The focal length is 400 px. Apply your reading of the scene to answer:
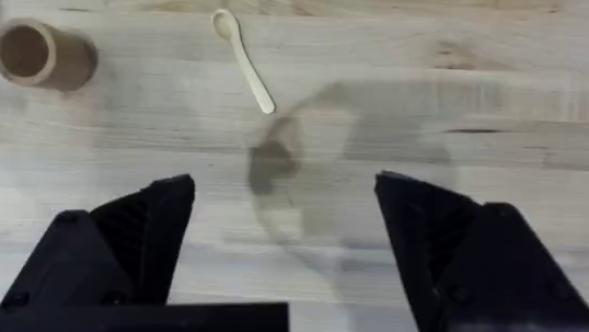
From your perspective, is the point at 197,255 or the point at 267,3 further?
the point at 197,255

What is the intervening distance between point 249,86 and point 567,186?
0.327 m

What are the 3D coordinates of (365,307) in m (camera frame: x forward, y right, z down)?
(0.416, 0.072, 0.144)

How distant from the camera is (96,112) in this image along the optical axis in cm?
39.4

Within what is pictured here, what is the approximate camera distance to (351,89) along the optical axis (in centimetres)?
38.9

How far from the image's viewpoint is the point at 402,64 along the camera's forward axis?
0.386 m

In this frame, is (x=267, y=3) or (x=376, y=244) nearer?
(x=267, y=3)

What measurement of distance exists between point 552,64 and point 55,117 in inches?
19.25

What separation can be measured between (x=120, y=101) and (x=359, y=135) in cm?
23.9

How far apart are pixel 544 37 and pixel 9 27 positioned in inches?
18.99

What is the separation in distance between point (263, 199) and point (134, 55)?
7.55 inches

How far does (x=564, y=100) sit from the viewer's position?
391mm

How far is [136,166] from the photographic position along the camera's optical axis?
400mm

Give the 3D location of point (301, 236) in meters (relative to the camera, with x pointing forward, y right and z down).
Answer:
(0.407, 0.007, 0.071)

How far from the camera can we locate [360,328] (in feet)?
1.375

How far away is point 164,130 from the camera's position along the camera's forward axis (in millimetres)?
395

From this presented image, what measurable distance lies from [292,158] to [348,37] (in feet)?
0.421

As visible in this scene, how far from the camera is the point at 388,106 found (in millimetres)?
391

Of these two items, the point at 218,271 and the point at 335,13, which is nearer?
the point at 335,13

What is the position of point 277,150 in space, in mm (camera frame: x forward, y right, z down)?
(397, -17, -15)

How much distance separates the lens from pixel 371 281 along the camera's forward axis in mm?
413
